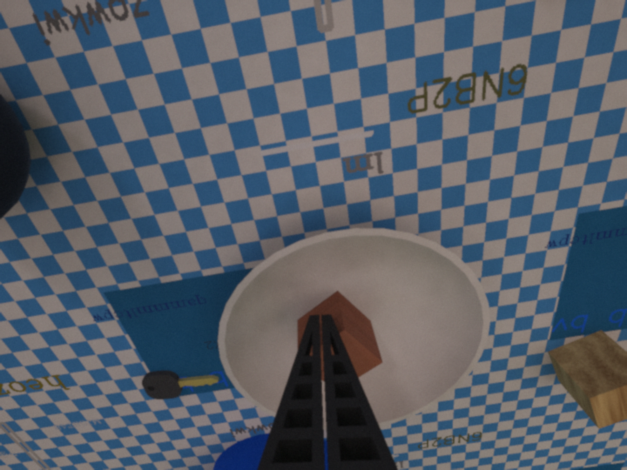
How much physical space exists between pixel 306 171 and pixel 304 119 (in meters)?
0.021

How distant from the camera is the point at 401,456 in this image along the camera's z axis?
0.237m

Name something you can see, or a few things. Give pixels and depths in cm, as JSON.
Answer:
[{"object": "cube", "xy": [594, 376], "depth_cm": 17.1}, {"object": "key", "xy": [171, 384], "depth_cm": 18.7}, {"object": "bowl", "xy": [389, 289], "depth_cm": 16.1}, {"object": "block", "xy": [349, 331], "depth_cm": 13.9}]

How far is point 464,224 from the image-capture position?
0.496 feet

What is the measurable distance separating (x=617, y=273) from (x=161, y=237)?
0.231 m

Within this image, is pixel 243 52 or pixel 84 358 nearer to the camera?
pixel 243 52

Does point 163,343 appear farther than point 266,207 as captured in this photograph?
Yes

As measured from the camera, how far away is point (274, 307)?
161 mm

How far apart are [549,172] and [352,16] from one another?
10.7 centimetres

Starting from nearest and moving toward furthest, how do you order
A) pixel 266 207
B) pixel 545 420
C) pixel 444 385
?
pixel 266 207 → pixel 444 385 → pixel 545 420

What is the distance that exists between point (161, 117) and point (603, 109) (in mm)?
176

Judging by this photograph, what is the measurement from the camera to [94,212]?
14.1 cm

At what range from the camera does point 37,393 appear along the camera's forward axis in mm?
191

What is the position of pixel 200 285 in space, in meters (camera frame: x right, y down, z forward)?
(-0.056, 0.025, 0.160)

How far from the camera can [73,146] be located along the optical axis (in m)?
0.128

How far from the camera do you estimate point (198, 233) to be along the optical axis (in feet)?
0.483

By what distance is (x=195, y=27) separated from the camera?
0.111 m

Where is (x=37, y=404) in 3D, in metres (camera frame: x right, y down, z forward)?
(-0.168, 0.103, 0.195)
